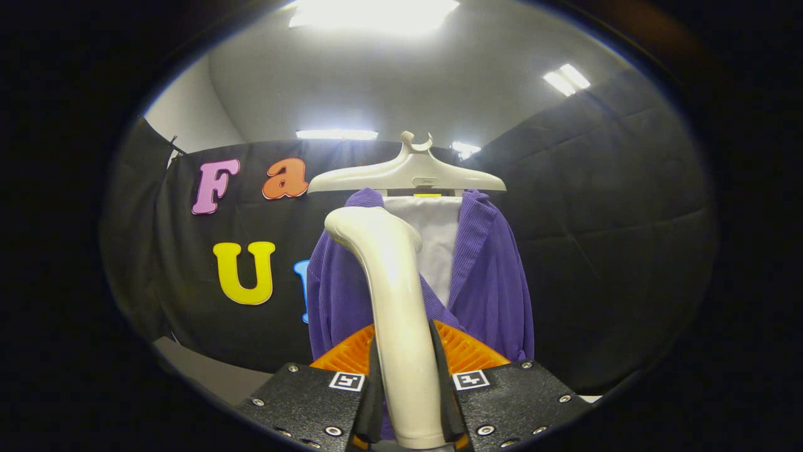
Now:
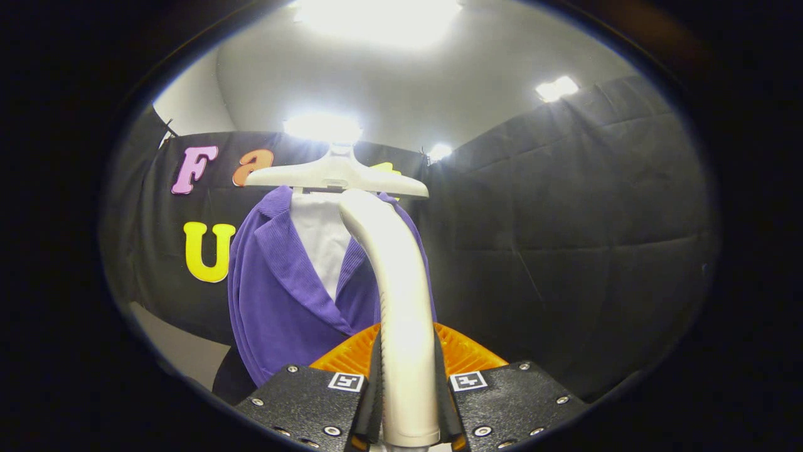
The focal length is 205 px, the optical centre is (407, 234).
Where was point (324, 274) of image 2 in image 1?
[433, 281]
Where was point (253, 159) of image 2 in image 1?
[282, 170]
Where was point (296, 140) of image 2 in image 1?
[325, 147]
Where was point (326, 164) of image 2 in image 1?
[409, 163]
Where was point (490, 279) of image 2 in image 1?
[549, 266]
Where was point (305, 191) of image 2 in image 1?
[390, 193]
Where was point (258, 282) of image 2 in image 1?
[360, 303]
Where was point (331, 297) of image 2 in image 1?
[444, 305]
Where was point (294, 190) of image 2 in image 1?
[380, 193]
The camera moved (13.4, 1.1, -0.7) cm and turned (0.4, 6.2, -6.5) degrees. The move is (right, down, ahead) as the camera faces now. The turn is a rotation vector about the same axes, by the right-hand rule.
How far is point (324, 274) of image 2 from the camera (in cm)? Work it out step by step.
Same point in image 1: (433, 281)
Lens distortion: too large to triangulate
Estimated depth ≈ 30.8 cm
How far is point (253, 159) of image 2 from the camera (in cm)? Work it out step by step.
Same point in image 1: (282, 170)
Lens distortion: too large to triangulate
Estimated depth ≈ 75.8 cm
